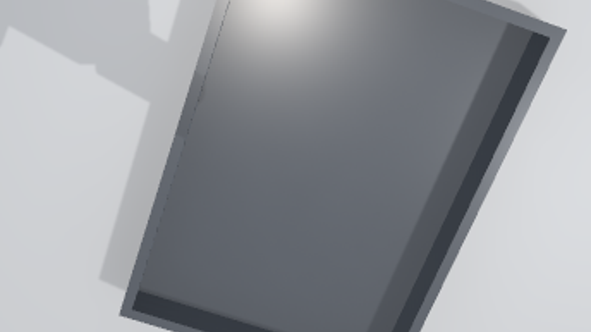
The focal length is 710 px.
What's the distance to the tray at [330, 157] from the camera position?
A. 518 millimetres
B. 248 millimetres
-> B.
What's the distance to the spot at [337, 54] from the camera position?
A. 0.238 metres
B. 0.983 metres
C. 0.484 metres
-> A.
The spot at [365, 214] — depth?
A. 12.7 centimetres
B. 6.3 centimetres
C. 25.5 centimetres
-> C.
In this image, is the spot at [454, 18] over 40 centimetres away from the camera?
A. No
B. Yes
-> A.
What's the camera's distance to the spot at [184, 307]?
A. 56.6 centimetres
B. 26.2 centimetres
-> B.
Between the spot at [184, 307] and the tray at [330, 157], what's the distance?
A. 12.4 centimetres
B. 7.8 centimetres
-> B.
